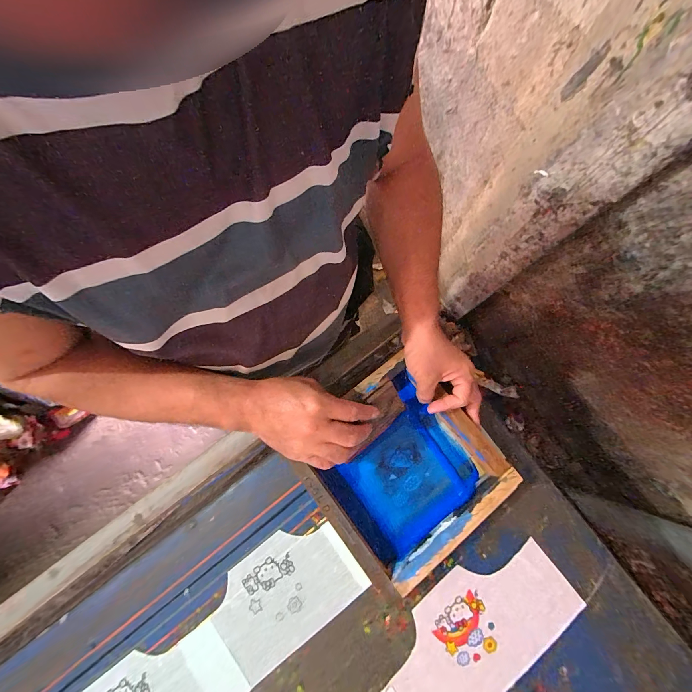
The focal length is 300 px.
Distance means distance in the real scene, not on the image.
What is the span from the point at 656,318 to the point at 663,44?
52.8cm

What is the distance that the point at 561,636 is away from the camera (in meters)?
0.424

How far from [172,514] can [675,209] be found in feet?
3.412

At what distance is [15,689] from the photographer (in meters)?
0.390

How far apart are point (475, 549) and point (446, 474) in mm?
113

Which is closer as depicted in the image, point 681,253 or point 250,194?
point 250,194

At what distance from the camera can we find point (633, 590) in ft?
1.434

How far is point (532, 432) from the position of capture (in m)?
1.383

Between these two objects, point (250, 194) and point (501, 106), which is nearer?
point (250, 194)

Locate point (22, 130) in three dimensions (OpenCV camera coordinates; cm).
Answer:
(-16.7, -11.1, 15.7)

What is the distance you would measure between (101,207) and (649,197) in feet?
2.907

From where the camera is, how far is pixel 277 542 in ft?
1.441

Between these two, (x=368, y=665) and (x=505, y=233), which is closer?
(x=368, y=665)

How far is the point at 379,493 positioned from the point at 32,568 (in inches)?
63.79

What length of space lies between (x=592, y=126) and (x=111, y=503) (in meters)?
1.904

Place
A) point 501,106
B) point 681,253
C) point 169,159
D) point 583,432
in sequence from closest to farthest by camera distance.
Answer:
point 169,159 < point 681,253 < point 501,106 < point 583,432

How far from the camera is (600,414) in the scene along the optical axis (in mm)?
1054

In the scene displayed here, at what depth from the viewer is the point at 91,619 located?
1.367 feet

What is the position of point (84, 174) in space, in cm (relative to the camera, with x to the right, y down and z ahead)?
(-15.4, -10.1, 18.0)

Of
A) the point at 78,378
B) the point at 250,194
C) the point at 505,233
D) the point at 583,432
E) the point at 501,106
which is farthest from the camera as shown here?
the point at 583,432

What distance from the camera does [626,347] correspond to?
80.6cm

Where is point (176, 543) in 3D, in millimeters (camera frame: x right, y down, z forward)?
(-247, 288, 444)

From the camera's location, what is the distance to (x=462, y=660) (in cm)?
41.3
